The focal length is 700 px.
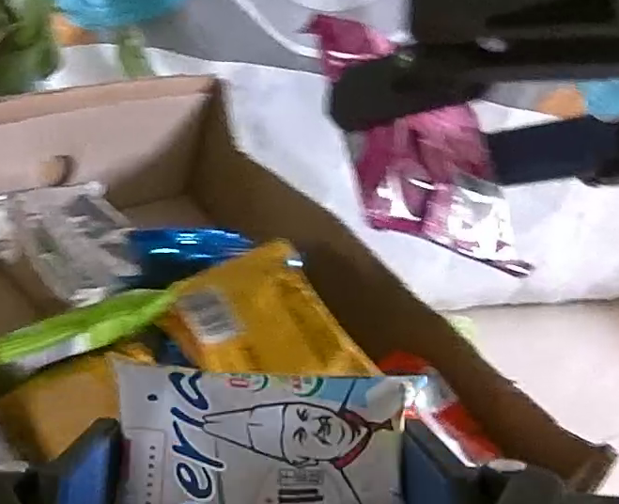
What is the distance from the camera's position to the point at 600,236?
94.6 cm

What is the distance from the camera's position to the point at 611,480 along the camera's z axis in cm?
79.8

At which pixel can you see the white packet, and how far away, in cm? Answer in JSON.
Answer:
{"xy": [270, 502], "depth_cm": 12.5}

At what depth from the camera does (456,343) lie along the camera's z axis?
0.308 m

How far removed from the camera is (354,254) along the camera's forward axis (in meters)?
0.339

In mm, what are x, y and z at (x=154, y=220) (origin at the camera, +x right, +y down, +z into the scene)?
(-87, -18, 389)

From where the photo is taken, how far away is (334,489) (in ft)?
0.421

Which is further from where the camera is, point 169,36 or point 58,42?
point 169,36

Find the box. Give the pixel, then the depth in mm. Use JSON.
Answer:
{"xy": [45, 135], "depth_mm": 319}

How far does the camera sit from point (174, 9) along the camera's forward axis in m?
0.491

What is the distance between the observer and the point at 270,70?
56.7cm

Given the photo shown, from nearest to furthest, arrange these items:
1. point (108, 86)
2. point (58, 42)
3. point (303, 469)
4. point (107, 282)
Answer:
point (303, 469) < point (107, 282) < point (108, 86) < point (58, 42)

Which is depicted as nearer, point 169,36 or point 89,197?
point 89,197

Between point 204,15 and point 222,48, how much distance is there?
0.035m

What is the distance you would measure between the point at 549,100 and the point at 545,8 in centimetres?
66.1

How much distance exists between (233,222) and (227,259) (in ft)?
0.392

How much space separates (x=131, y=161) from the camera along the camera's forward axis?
37.1 cm

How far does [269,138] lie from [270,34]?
0.105m

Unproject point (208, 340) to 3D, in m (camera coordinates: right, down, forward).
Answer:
(-0.036, 0.031, 0.246)
